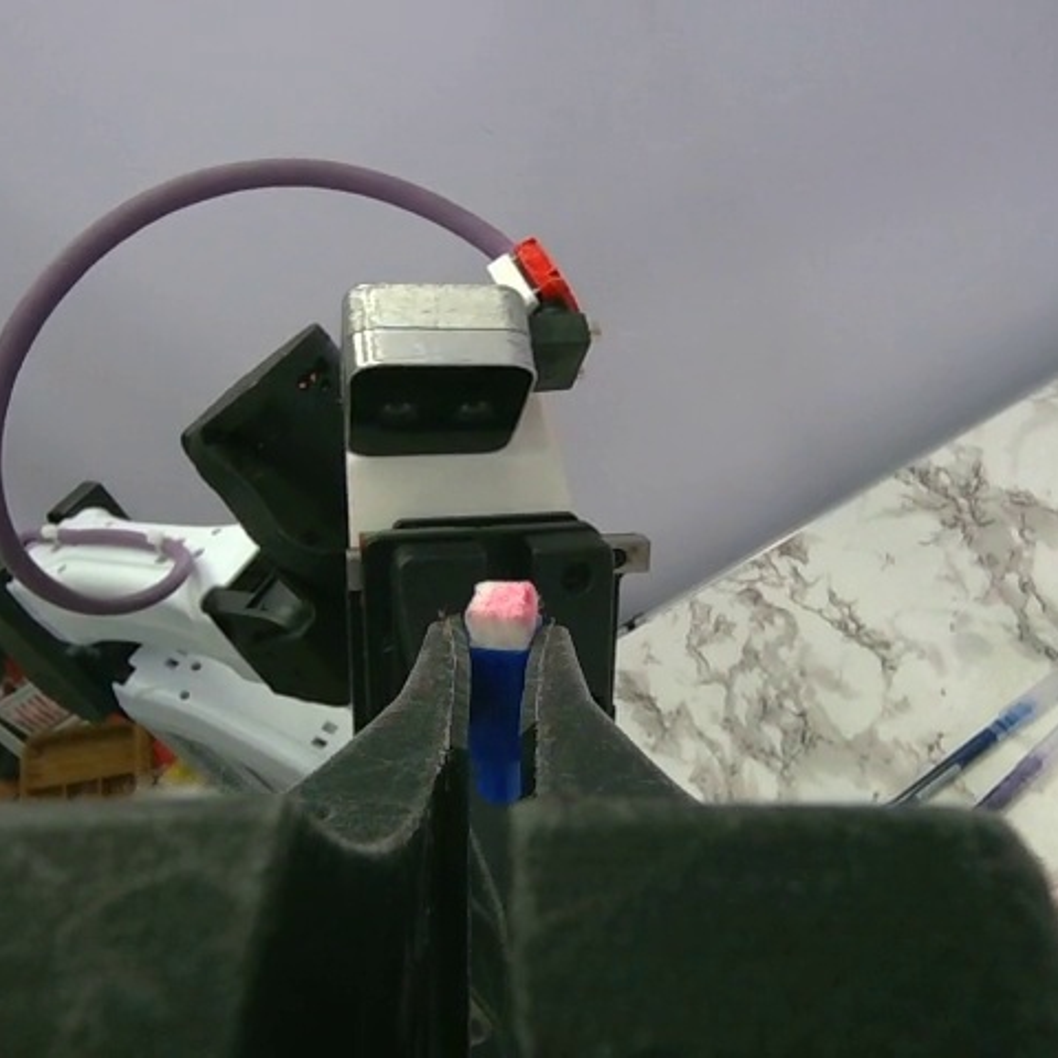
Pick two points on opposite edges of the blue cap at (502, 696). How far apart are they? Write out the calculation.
Real size: about 3.6 cm
Endpoints: (502, 580), (502, 803)
Size in pixels = 803 - 580 = 223 px
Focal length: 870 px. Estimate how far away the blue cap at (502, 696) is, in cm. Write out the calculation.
Distance from the camera = focal length * real size / size in pixels = 870 * 3.6 / 223 = 14.0 cm
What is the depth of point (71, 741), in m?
2.257
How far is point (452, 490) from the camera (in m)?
0.219
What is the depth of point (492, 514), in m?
0.220
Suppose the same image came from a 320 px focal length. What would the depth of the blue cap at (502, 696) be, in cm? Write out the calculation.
Distance from the camera = focal length * real size / size in pixels = 320 * 3.6 / 223 = 5.2 cm
